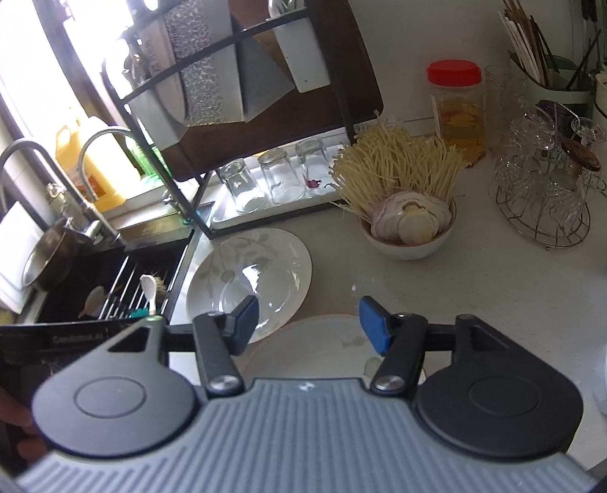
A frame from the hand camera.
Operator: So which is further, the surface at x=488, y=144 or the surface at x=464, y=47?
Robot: the surface at x=488, y=144
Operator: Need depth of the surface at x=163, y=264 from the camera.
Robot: ~58.9 centimetres
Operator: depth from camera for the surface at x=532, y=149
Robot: ~23.8 centimetres
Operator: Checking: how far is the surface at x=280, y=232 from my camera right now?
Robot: ~39.7 centimetres
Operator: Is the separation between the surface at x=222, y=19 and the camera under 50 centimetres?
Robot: yes
